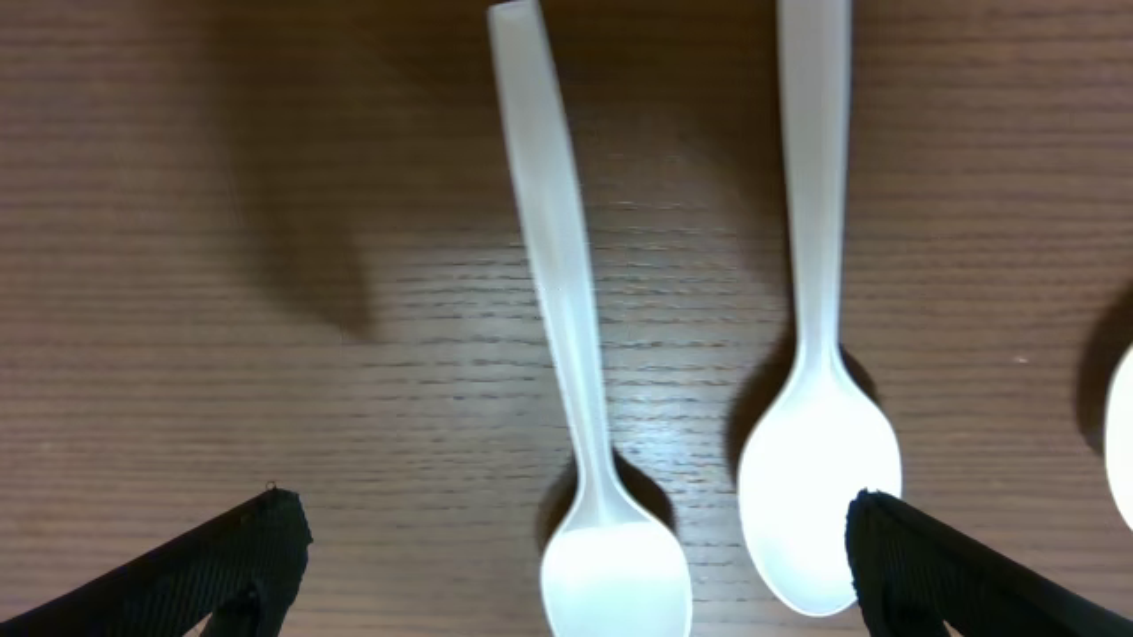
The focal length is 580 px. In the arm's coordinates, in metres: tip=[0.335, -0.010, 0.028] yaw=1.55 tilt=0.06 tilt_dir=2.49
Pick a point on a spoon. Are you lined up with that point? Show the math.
Spoon: at (820, 450)
Spot straight below the gripper: (560, 398)
Offset right in the image ≈ 0.061 m
Offset up in the image ≈ -0.013 m
Image right, in the arm's axes = (cos(yaw), sin(yaw)) = (cos(1.55), sin(1.55)) = (0.021, 1.000)
Image up, in the arm's axes = (-sin(yaw), cos(yaw)) = (-1.000, 0.021)
Move = offset right × image right + offset up × image up = 0.061 × (0.021, 1.000) + (-0.013) × (-1.000, 0.021) = (0.014, 0.061) m
Goal = tip + move = (0.335, -0.010) + (0.014, 0.061) = (0.349, 0.051) m
Distance to move = √(0.014² + 0.061²) = 0.063 m
Lined up (within 0.02 m)? 0.063 ≥ 0.02, so no
